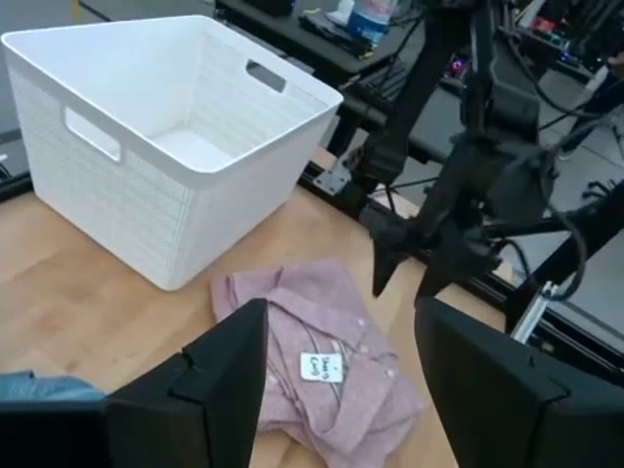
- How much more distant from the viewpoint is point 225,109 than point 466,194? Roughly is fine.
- 31 centimetres.
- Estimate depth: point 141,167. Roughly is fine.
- 43 centimetres.
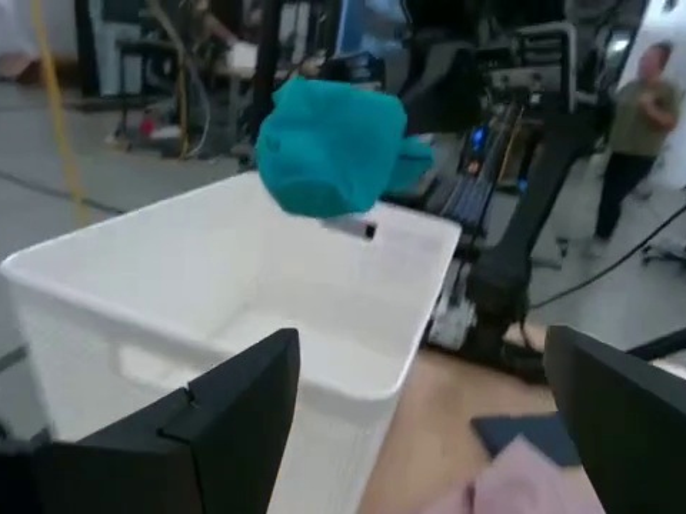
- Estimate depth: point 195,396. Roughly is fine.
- 7 centimetres.
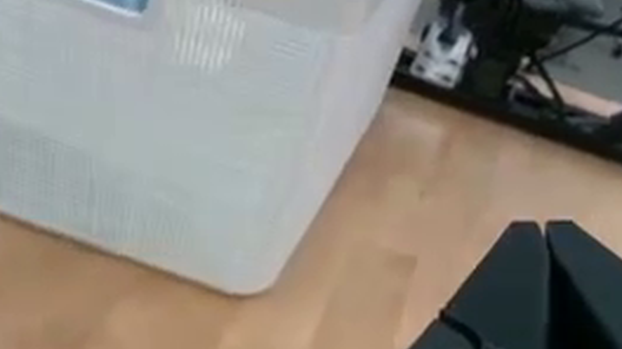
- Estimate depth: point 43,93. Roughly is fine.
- 45 centimetres.
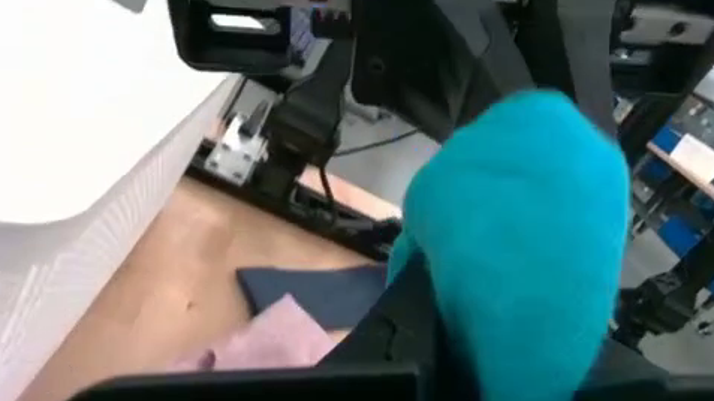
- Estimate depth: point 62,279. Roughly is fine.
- 22 centimetres.
